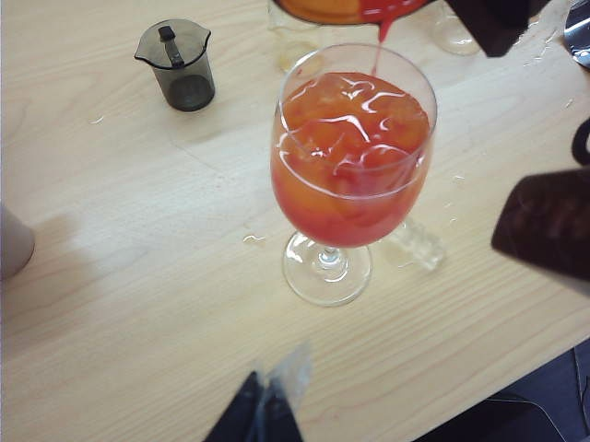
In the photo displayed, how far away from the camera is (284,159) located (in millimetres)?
175

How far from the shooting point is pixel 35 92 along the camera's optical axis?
0.414m

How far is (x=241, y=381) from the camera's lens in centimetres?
30.9

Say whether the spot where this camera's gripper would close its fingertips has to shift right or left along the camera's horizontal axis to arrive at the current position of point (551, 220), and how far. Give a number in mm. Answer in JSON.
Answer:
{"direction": "right", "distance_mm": 65}

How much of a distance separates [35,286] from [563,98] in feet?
1.679

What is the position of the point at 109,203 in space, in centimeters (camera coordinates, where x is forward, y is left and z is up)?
(36.5, 16.8, 1.6)

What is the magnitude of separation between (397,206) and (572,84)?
0.363m

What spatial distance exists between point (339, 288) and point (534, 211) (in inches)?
9.43

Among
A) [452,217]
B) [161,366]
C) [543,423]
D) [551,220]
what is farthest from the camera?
[543,423]

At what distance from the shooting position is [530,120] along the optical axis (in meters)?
0.408

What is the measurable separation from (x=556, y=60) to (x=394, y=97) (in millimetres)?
367

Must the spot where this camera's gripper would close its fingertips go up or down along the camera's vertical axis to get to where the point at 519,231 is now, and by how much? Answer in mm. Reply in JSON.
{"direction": "up", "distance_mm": 36}

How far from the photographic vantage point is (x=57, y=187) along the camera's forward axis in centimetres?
37.2

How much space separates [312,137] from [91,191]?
0.275 m

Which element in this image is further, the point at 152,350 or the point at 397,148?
the point at 152,350

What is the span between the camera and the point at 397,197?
0.571 ft

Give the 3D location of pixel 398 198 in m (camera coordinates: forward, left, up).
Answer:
(0.175, -0.040, 0.010)

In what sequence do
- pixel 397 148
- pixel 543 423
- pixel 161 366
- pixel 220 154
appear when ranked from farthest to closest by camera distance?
pixel 543 423 → pixel 220 154 → pixel 161 366 → pixel 397 148

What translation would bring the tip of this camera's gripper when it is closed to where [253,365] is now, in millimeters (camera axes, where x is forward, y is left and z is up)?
(218, 27, -69)

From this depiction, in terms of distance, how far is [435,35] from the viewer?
45.2cm

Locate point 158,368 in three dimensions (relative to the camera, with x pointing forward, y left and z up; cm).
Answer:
(31.1, 10.7, -10.9)

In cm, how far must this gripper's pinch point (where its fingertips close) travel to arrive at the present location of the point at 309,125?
11.2

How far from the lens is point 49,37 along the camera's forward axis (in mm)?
444

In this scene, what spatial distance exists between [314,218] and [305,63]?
0.219 feet

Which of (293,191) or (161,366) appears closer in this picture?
(293,191)

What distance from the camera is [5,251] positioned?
314 millimetres
